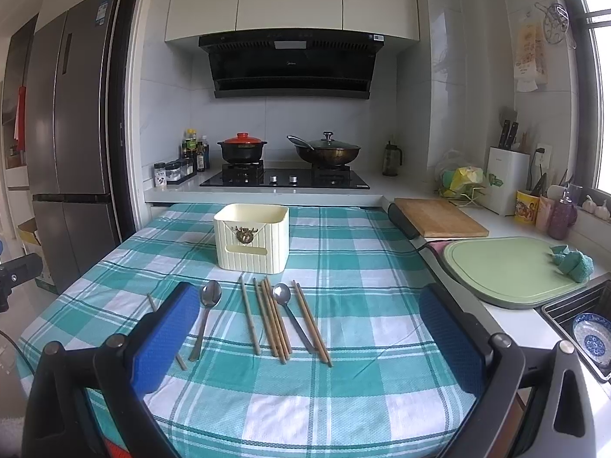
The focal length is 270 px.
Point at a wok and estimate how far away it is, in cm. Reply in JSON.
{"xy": [326, 152], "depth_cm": 119.4}
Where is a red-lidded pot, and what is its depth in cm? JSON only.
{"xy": [242, 150], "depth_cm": 124.8}
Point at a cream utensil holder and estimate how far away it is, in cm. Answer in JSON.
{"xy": [253, 237], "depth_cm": 56.9}
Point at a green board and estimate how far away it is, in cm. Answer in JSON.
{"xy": [515, 271], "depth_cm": 43.3}
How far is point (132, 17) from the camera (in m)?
0.736
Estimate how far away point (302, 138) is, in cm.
156.4
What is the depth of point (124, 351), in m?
0.060
